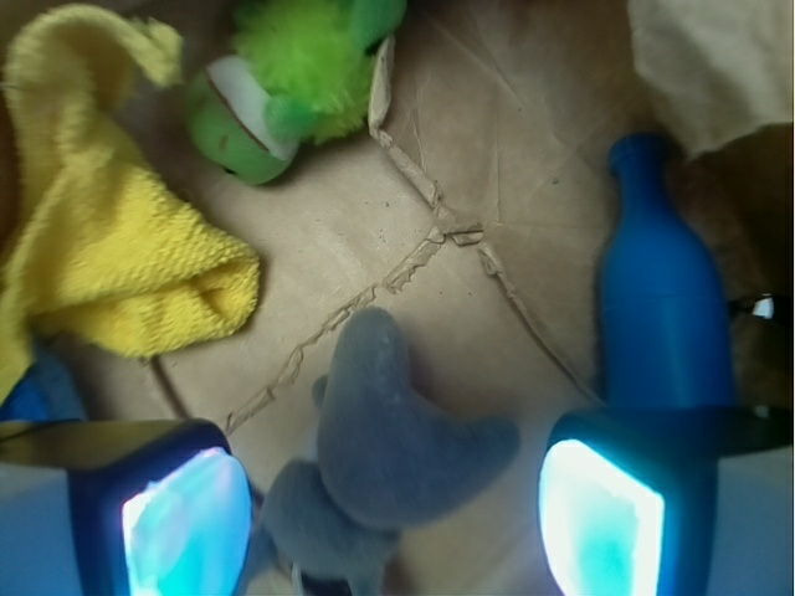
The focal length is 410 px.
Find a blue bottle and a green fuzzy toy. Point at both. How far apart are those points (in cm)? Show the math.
Blue bottle: pixel (658, 304), depth ≈ 10.7 cm
Green fuzzy toy: pixel (286, 75), depth ≈ 10.7 cm
Gap across the image ≈ 11.8 cm
Depth gap = 10.7 - 10.7 = 0.0 cm
Distance = √(gap across the image² + depth gap²) = √(11.8² + 0.0²) = 11.8 cm
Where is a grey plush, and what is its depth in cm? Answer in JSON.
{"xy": [385, 441], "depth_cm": 9.1}
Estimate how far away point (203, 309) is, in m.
0.118
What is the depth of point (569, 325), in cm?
13.4
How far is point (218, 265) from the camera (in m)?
0.113
